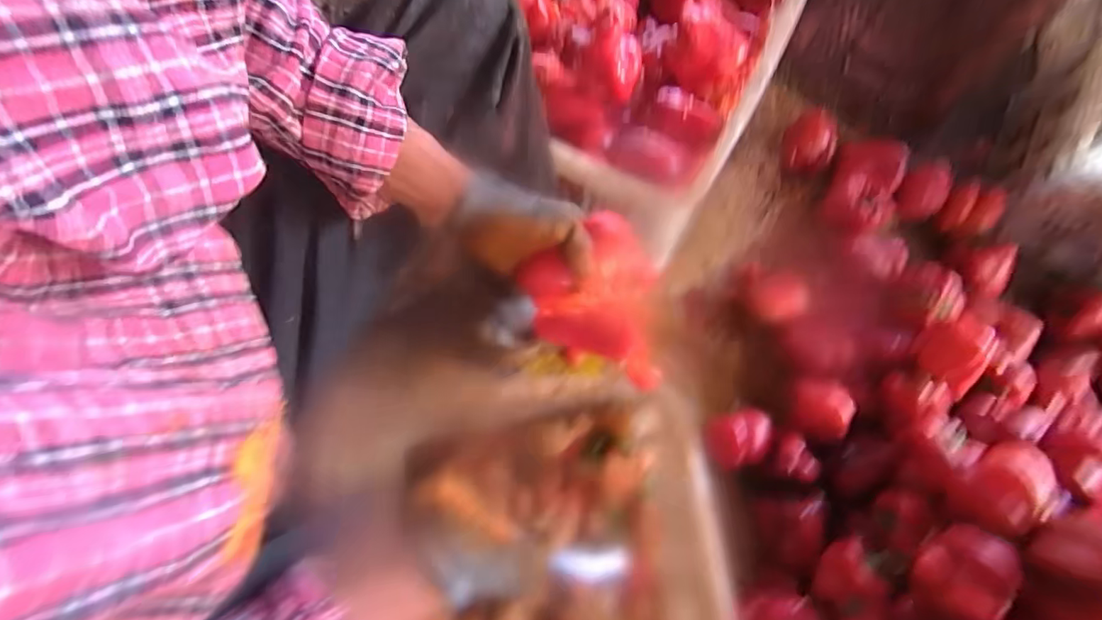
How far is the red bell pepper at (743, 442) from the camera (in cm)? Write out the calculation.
Opposite edges: (706, 437), (772, 437)
Physical size ~ 8.7 cm
Size in the image = 772 - 706 = 66 px
Focal length ~ 500 px
Distance = focal length * physical size / size in the image = 500 * 8.7 / 66 = 65.9 cm
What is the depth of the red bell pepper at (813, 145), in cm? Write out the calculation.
Opposite edges: (809, 109), (809, 175)
Physical size ~ 10.7 cm
Size in the image = 175 - 109 = 66 px
Distance = focal length * physical size / size in the image = 500 * 10.7 / 66 = 81.1 cm
